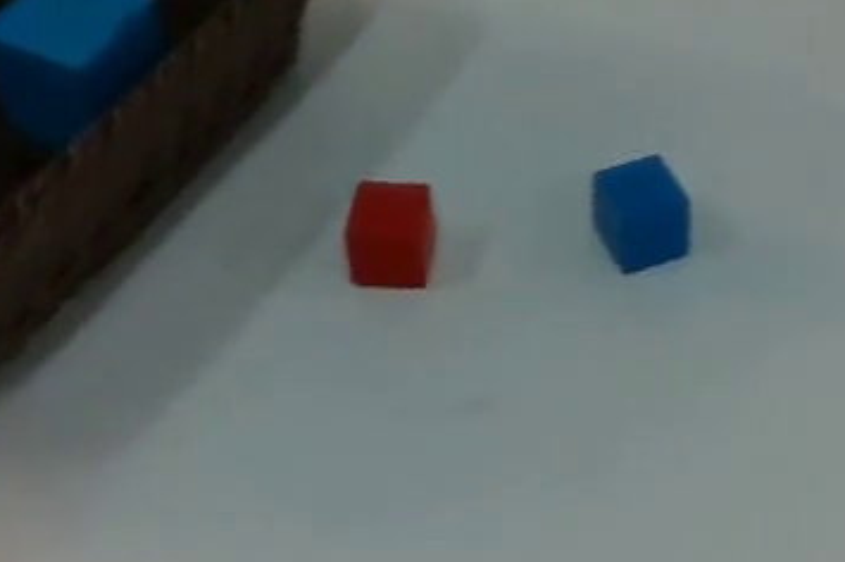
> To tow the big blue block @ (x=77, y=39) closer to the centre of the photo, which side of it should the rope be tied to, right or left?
right
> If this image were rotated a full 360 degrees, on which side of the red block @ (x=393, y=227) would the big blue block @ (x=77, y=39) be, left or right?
left
